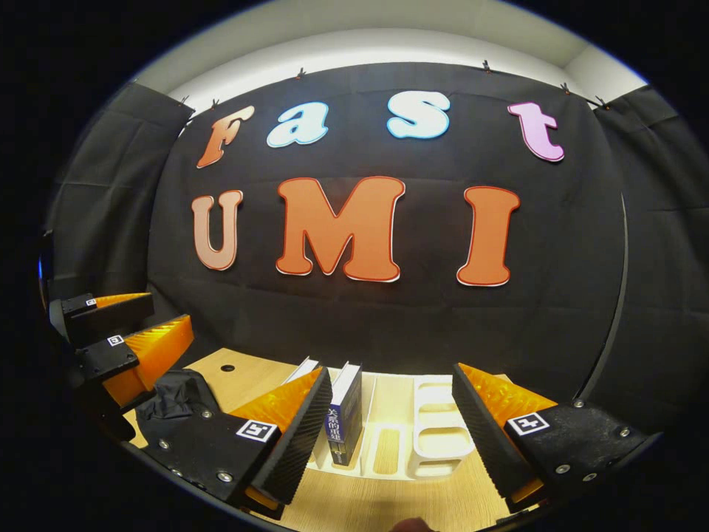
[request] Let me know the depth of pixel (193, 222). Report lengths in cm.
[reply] 77.9
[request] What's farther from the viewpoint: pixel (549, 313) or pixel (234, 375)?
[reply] pixel (234, 375)
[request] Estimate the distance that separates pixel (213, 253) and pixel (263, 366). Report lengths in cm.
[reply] 49.5
